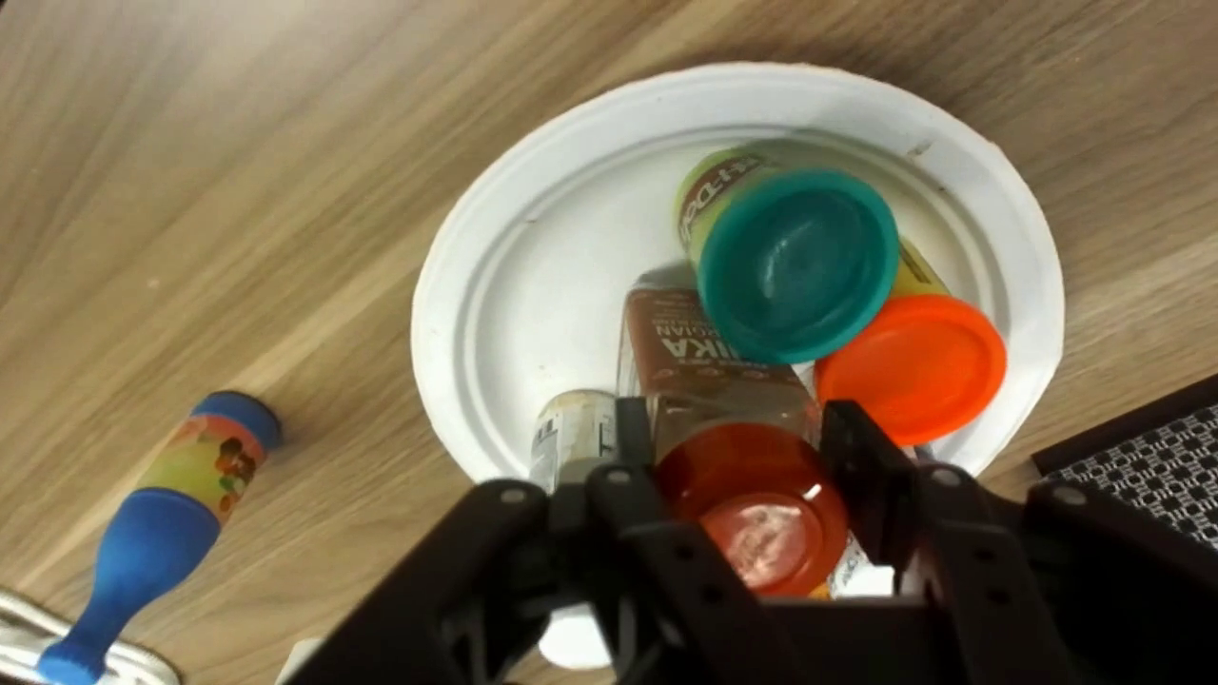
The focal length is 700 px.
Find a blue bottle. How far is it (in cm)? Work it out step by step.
Location: (175, 510)
Edge pixels: (116, 514), (193, 568)
Span in the image = √((193 - 116)² + (568 - 514)²) = 94 px
Physical span ≈ 3.1 cm
Depth = focal length · physical span / span in the image = 700 · 3.1 / 94 = 23.1 cm
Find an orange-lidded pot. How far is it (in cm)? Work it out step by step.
Location: (742, 481)
Edge pixels: (696, 434), (832, 568)
Span in the image = √((832 - 696)² + (568 - 434)²) = 191 px
Physical span ≈ 4.0 cm
Depth = focal length · physical span / span in the image = 700 · 4.0 / 191 = 14.7 cm
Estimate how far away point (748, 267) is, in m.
0.176
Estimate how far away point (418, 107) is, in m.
0.210
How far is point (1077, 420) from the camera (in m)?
0.277
